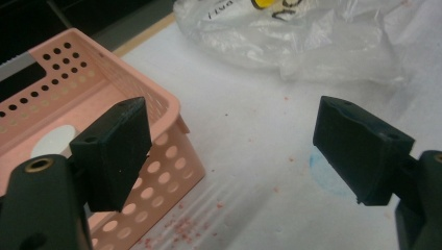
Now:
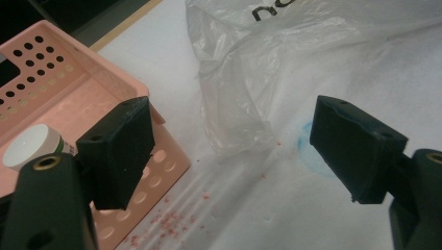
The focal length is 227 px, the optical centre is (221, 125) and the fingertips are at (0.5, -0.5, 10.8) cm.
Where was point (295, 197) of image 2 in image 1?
[306, 211]
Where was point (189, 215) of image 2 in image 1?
[202, 222]
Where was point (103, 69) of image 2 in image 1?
[126, 74]
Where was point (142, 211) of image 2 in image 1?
[158, 215]
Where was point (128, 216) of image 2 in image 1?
[145, 218]
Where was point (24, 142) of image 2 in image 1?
[51, 140]
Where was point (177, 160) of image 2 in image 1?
[194, 169]
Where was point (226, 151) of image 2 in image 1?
[241, 163]
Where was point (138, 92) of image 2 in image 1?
[168, 101]
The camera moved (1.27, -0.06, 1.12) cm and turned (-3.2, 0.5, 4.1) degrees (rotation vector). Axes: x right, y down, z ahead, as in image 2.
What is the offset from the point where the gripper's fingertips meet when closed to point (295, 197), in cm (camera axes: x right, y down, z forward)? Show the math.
Same point in image 1: (306, 211)
Lens distortion: small
Without the rotation = (306, 211) rotated by (3.2, -0.5, -4.1) degrees = (308, 191)
Parallax in x = 308 - 295 = 13 px
Pixels from centre = 308 - 221 = 87 px
Depth = (focal length * move right - pixels from centre * move ahead) / parallax = (227 * 1.27 - 87 * 1.12) / 13 = (288.29 - 97.44) / 13 = 190.85 / 13 = 14.7 cm
Right of the camera = (x - centre x) * depth / focal length = (295 - 221) * 14.7 / 227 = 4.8 cm
Down from the camera = (y - centre y) * depth / focal length = (197 - 125) * 14.7 / 227 = 4.7 cm
Offset = (right, down, depth) - fingertips = (4.8, 4.7, 14.7) - (0.5, -0.5, 10.8) = (4.3, 5.2, 3.9) cm
Between the fingers? no
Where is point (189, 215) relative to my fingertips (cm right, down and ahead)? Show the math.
Same point in image 1: (202, 222)
Lens distortion: small
Without the rotation = (202, 222) rotated by (3.2, -0.5, -4.1) degrees = (207, 209)
Parallax in x = 207 - 189 = 18 px
Pixels from centre = 207 - 221 = -14 px
Depth = (focal length * move right - pixels from centre * move ahead) / parallax = (227 * 1.27 - (-14) * 1.12) / 18 = (288.29 - (-15.68)) / 18 = 303.97 / 18 = 16.9 cm
Right of the camera = (x - centre x) * depth / focal length = (189 - 221) * 16.9 / 227 = -2.4 cm
Down from the camera = (y - centre y) * depth / focal length = (215 - 125) * 16.9 / 227 = 6.7 cm
Offset = (right, down, depth) - fingertips = (-2.4, 6.7, 16.9) - (0.5, -0.5, 10.8) = (-2.9, 7.2, 6.1) cm
Between the fingers? no
